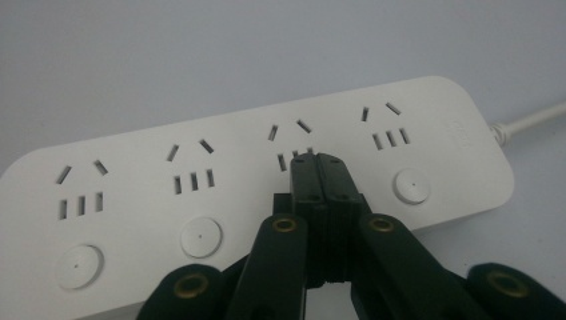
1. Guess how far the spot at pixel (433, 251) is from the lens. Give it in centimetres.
about 13.6 cm
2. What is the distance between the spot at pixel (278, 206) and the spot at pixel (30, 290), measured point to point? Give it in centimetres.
about 8.8 cm
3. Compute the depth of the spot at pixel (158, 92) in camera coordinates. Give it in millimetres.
about 166 mm
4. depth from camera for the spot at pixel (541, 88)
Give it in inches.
about 6.8 in
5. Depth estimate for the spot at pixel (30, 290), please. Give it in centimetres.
about 9.6 cm
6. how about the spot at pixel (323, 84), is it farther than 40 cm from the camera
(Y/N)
N
